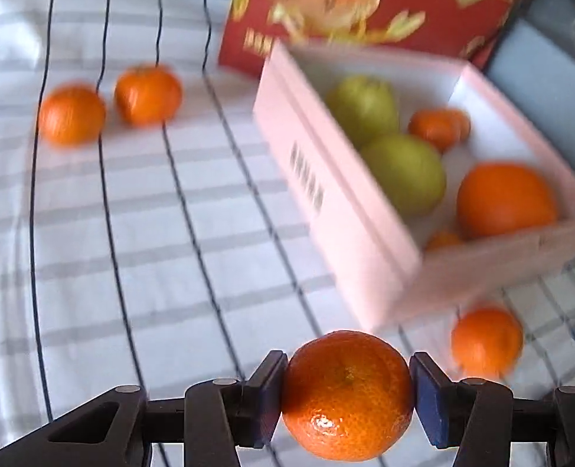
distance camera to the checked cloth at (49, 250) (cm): 22.2
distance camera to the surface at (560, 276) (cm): 31.1
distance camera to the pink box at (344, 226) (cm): 23.7
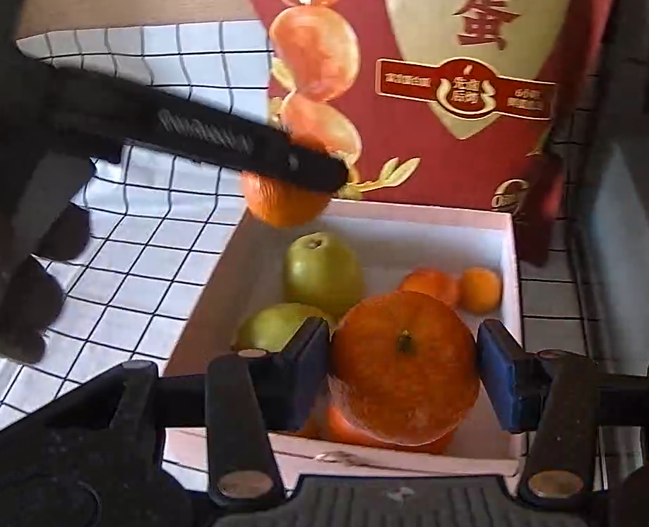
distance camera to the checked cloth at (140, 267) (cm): 45.7
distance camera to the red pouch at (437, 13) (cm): 29.2
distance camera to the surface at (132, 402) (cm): 7.9
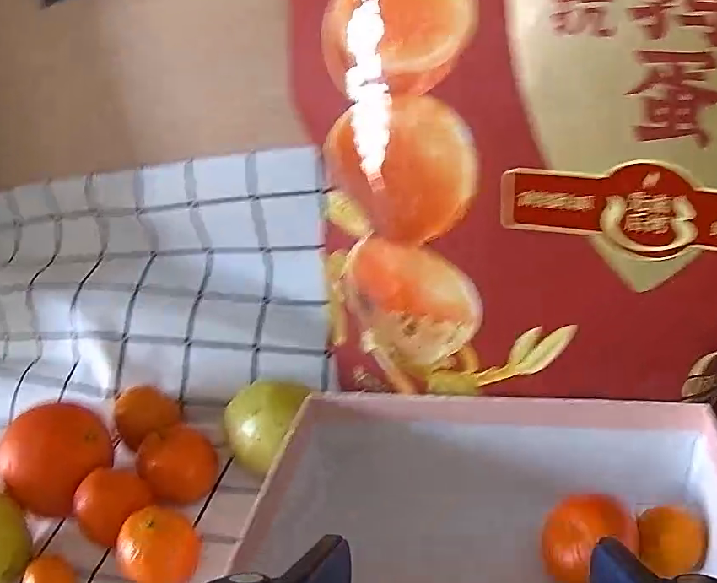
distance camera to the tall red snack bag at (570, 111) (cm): 23.9
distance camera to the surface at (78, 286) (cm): 43.8
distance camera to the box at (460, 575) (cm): 26.9
